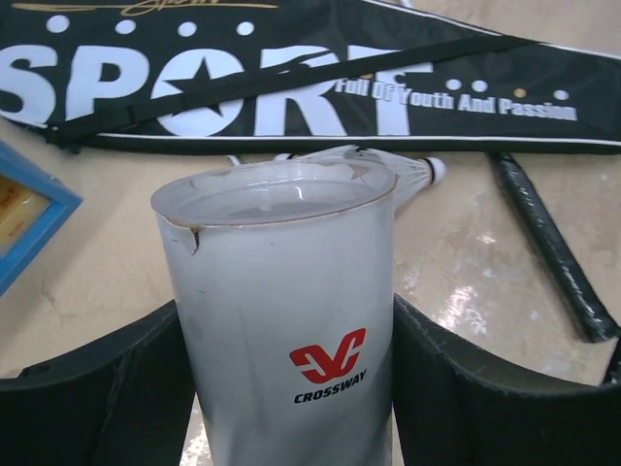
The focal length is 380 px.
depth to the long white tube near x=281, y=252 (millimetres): 84
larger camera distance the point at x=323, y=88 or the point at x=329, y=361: point at x=323, y=88
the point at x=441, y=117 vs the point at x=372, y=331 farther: point at x=441, y=117
